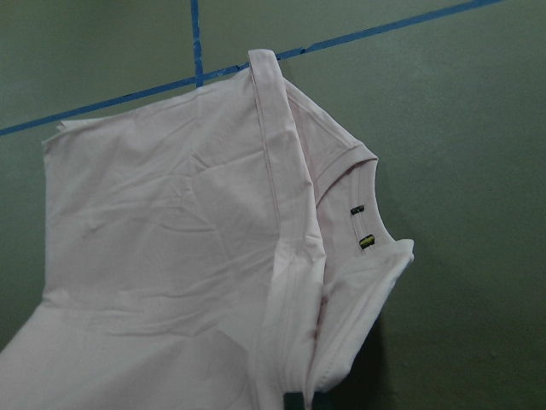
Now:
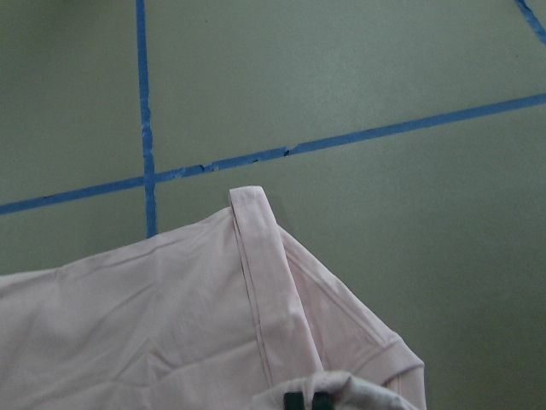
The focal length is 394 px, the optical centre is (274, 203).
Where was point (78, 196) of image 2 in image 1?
[148, 94]
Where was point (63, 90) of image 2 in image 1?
[135, 20]
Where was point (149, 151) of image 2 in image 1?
[199, 58]
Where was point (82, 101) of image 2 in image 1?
[149, 26]
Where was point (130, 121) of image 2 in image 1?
[184, 38]
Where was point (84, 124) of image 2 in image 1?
[152, 43]
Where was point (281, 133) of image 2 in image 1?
[299, 37]
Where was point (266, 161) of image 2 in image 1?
[286, 59]
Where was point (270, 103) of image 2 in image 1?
[292, 15]
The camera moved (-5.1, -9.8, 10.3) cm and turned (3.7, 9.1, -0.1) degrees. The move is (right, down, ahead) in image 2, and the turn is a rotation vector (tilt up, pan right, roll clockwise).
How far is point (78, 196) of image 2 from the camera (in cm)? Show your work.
In image 1: (148, 94)
Lens distortion: small
With the camera's turn undone = (148, 94) rotated by (-3.7, -9.1, 0.1) degrees = (78, 114)
Disparity in y = 114 - 196 = -82 px
Pixels from centre = 114 - 203 = -89 px
Depth = (focal length × move down - pixels from centre × move ahead) / disparity = (394 × (-9.8) - (-89) × 10.3) / (-82) = (-3861.2 - (-916.7)) / (-82) = -2944.5 / (-82) = 35.9 cm
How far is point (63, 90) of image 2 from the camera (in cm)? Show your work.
In image 1: (135, 20)
Lens distortion: small
With the camera's turn undone = (135, 20) rotated by (-3.7, -9.1, 0.1) degrees = (65, 38)
Disparity in y = 38 - 90 = -52 px
Pixels from centre = 38 - 203 = -165 px
Depth = (focal length × move down - pixels from centre × move ahead) / disparity = (394 × (-9.8) - (-165) × 10.3) / (-52) = (-3861.2 - (-1699.5)) / (-52) = -2161.7 / (-52) = 41.6 cm
